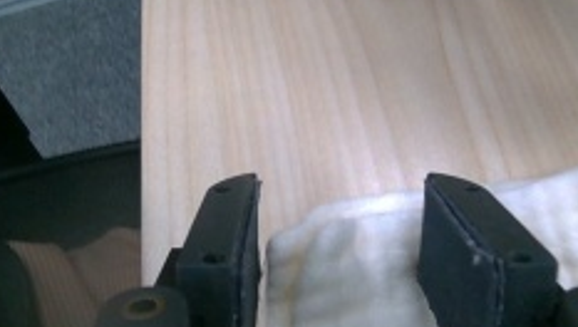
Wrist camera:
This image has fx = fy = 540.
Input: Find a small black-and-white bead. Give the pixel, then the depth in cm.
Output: The camera can't see the small black-and-white bead from here.
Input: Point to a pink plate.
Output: I don't see a pink plate.
